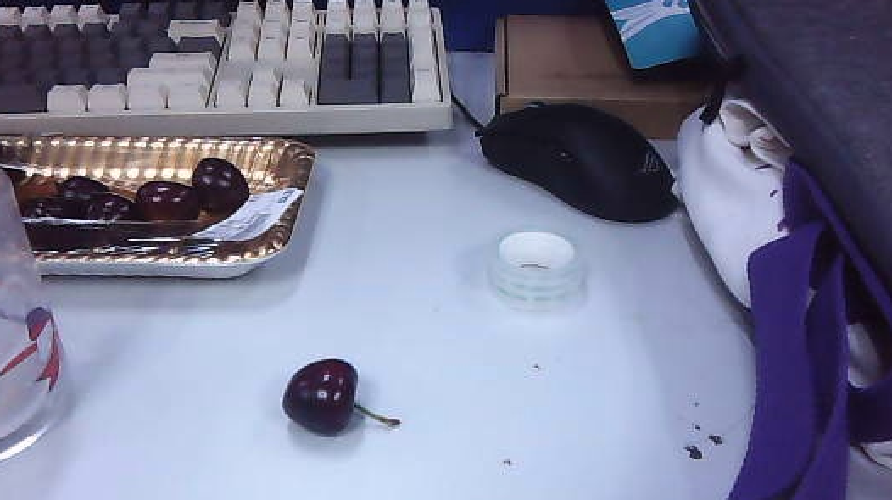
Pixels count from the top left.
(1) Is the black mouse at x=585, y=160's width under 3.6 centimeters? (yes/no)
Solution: No
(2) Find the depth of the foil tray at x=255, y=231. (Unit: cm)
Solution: Approximately 37.0 centimeters.
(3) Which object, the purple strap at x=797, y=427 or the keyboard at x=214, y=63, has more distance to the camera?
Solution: The keyboard is farther.
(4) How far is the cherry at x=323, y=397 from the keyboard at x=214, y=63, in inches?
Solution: About 12.2 inches.
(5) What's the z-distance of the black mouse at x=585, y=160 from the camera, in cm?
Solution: 42.3 centimeters from the camera.
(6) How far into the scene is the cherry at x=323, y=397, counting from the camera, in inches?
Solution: The camera is 11.1 inches from the cherry at x=323, y=397.
